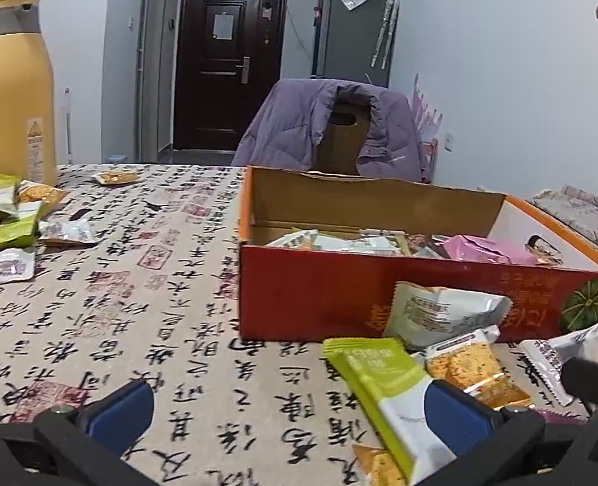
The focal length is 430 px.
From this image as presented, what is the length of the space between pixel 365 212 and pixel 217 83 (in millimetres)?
4444

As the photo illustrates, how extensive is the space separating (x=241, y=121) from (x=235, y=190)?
4.26 meters

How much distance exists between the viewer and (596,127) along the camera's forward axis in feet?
3.18

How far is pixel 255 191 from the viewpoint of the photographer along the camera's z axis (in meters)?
0.47

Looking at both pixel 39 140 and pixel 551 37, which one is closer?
pixel 39 140

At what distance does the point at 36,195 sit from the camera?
474mm

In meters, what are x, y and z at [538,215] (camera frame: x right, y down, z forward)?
(0.270, -0.036, 0.428)

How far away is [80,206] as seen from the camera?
0.50m

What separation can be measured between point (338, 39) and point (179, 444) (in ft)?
10.31

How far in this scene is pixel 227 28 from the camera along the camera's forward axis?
13.924 ft

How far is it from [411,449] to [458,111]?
1994 mm

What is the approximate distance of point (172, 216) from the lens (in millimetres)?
485

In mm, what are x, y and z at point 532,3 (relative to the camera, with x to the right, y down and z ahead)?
(852, -898, 1210)

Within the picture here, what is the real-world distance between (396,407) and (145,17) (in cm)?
404.9

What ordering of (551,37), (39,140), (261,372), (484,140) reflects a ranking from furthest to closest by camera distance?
(484,140), (551,37), (39,140), (261,372)

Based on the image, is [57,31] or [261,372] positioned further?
[57,31]

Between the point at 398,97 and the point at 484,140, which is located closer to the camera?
the point at 398,97

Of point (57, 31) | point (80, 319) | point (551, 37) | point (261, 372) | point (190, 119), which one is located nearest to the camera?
point (261, 372)

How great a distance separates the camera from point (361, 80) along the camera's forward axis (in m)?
3.00

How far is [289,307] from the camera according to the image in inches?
10.69

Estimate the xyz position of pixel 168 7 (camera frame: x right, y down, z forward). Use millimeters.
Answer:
(-1289, -2410, 3710)

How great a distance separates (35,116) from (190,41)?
4.35m

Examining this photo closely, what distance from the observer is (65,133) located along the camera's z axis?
2.46 m
